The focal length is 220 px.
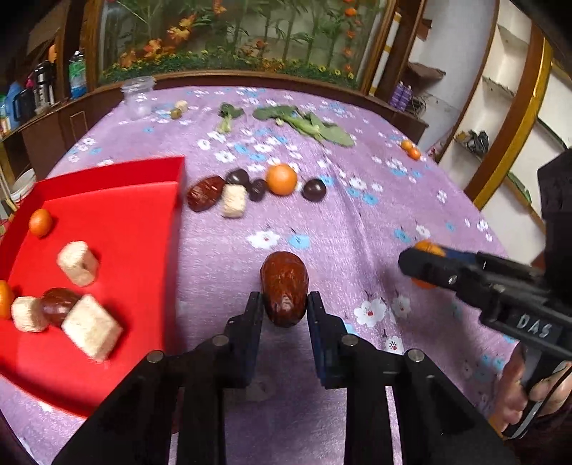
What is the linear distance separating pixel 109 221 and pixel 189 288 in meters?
0.12

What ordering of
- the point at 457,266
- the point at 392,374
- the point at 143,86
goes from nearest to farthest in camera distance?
the point at 392,374, the point at 457,266, the point at 143,86

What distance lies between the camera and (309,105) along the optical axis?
55.0 cm

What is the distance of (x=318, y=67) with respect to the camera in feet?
3.58

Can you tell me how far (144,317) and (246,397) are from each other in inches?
3.45

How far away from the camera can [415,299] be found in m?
0.18

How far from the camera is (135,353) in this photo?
0.10m

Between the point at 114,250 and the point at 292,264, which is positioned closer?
the point at 292,264

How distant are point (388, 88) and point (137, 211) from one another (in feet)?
5.87

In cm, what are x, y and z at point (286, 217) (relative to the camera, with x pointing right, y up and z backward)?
(0.1, 2.3, -21.7)

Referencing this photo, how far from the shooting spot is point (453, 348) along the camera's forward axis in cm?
15.0

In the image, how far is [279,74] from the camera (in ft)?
3.41

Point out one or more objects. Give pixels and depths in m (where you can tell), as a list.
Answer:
- brown date (284, 288): 0.113 m
- orange (281, 179): 0.221 m
- clear cup (138, 96)
- pale chunk (233, 200): 0.186 m
- red tray (136, 229): 0.169 m

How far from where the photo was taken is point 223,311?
144 mm

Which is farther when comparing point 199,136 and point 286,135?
point 286,135

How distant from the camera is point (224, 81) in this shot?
969 millimetres

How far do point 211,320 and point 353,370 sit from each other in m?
0.10

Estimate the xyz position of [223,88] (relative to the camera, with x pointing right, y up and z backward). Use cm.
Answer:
(-18.7, 46.1, -52.8)
